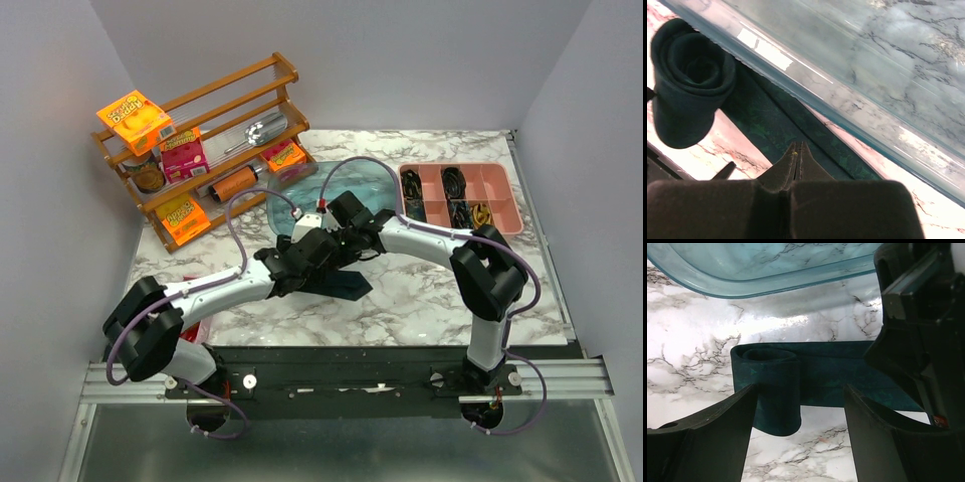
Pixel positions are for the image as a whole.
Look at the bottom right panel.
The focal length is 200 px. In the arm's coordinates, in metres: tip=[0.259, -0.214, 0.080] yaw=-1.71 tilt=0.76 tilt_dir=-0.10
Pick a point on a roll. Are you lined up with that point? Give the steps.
Roll: pixel (771, 392)
Where the gripper would land, going straight down: (800, 384)
Gap right in the image ~ -0.022 m
Gap up in the image ~ -0.003 m
Image right, in the arm's axes = (cos(yaw), sin(yaw)) = (cos(-1.71), sin(-1.71)) = (-0.139, -0.990)
Image up, in the arm's axes = (-sin(yaw), cos(yaw)) = (0.990, -0.139)
Move = gap right * image right + gap up * image up = -0.022 * (-0.139, -0.990) + (-0.003) * (0.990, -0.139) = (0.000, 0.022) m
Goal = tip + move = (0.259, -0.214) + (0.000, 0.022) = (0.259, -0.192) m
Length of the move = sqrt(0.000**2 + 0.022**2) = 0.022 m
Lined up (within 0.02 m)? 0.022 >= 0.02, so no
